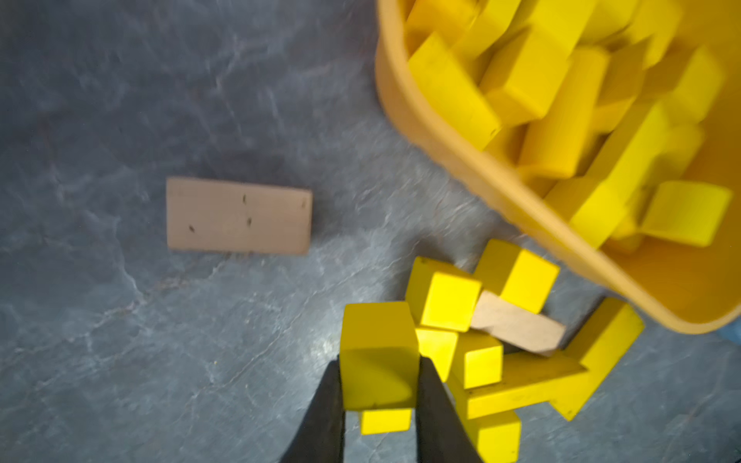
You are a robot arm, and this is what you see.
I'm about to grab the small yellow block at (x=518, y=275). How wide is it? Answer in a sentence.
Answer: For the small yellow block at (x=518, y=275), the width is 1.2 inches.
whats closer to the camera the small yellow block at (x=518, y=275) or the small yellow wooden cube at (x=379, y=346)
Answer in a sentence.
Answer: Weighing the small yellow block at (x=518, y=275) against the small yellow wooden cube at (x=379, y=346) for camera distance, the nearer is the small yellow wooden cube.
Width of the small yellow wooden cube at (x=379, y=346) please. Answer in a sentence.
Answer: Side to side, the width of the small yellow wooden cube at (x=379, y=346) is about 0.9 inches.
